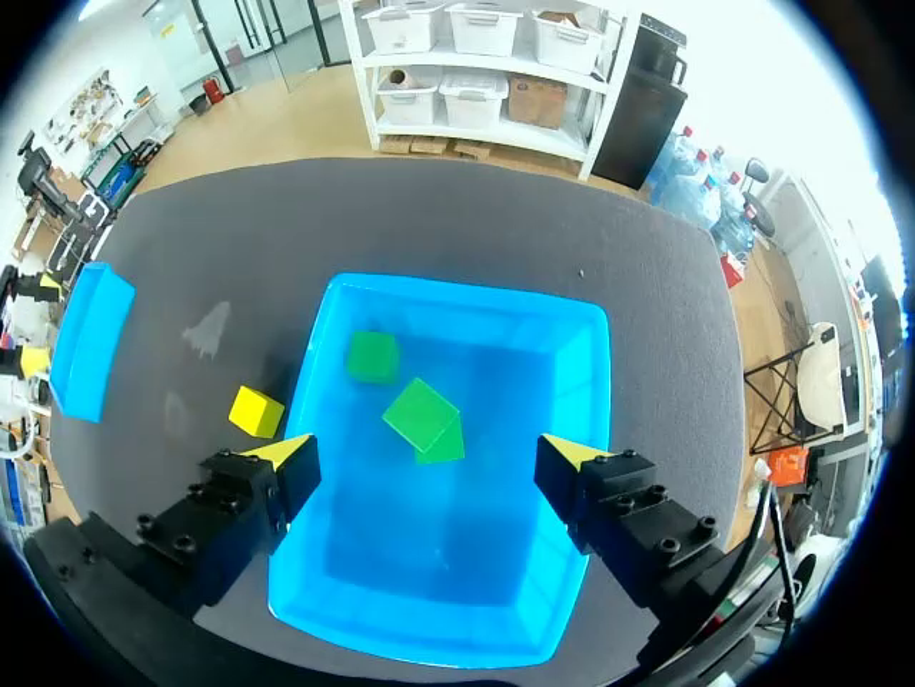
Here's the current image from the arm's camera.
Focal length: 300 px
### 6 cm of clearance, enough for the green cubes? Return a boolean.
true

### depth of the green cubes
(Unit: centimetres) Tell me briefly.
Maybe 14.8 cm.

